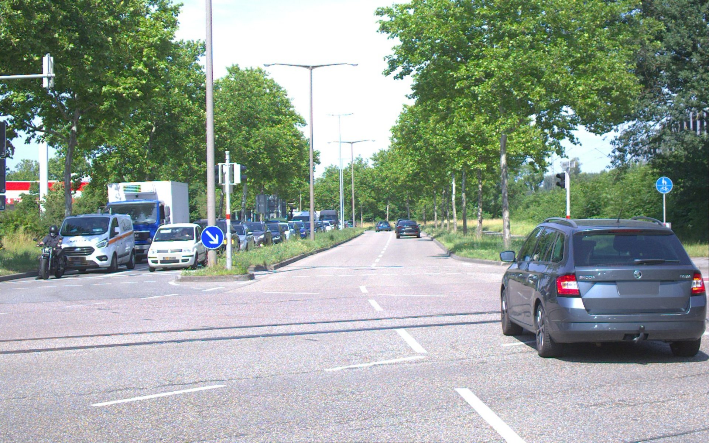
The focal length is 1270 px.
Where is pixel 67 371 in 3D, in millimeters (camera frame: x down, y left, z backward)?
(1520, 2814, -12513)

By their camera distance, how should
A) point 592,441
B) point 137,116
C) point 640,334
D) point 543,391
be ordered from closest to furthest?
point 592,441 < point 543,391 < point 640,334 < point 137,116

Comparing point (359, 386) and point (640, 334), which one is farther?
point (640, 334)

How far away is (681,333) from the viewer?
39.1 ft

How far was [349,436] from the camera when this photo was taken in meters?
8.65

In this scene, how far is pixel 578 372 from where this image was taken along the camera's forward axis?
40.0ft

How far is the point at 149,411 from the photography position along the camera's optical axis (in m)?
9.80

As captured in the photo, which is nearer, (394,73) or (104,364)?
(104,364)

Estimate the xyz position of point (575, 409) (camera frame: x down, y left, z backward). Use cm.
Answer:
(148, -172, -976)

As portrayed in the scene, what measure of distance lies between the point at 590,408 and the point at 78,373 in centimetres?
510

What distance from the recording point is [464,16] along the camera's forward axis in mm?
48262

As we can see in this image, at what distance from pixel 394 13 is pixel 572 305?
123 ft

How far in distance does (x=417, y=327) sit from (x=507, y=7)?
103 feet

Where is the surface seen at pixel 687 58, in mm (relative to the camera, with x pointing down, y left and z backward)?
(-7247, -15419, -58232)

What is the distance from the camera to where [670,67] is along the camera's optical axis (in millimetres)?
56505

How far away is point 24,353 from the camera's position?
14.2 m

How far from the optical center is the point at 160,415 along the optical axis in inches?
384

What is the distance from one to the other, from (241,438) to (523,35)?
131 feet

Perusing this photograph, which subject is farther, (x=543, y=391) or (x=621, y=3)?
(x=621, y=3)

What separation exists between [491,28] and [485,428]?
41.1 m

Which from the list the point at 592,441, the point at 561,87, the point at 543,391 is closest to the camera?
the point at 592,441

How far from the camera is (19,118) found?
169ft

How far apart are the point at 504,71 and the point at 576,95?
3.48m
